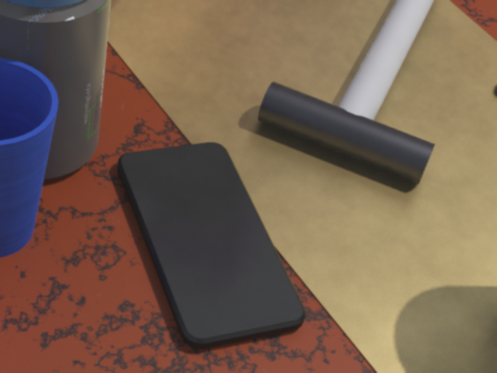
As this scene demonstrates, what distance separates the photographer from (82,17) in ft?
1.759

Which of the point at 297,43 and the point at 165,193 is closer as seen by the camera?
the point at 165,193

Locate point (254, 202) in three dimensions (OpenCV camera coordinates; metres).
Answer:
(0.003, 0.010, 0.627)

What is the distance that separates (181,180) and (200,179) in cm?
1.2

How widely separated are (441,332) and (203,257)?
0.452 feet

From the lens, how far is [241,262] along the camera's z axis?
581 mm

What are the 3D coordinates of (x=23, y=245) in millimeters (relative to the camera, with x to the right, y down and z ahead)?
(-123, 32, 573)

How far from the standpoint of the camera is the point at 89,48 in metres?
0.556

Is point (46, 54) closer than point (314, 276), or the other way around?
point (46, 54)

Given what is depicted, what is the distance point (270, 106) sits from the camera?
661mm

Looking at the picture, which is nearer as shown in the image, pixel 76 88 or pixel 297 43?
pixel 76 88

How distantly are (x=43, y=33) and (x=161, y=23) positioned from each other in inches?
8.39

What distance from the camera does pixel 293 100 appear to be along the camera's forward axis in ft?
2.167

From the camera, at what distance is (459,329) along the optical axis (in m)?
0.584

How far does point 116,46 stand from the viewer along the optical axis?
0.711 metres

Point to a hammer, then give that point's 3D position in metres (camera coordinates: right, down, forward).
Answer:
(360, 104), at (0.072, -0.052, 0.669)

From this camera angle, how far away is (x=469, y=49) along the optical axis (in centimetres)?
77.7

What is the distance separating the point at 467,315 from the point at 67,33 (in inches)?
10.59
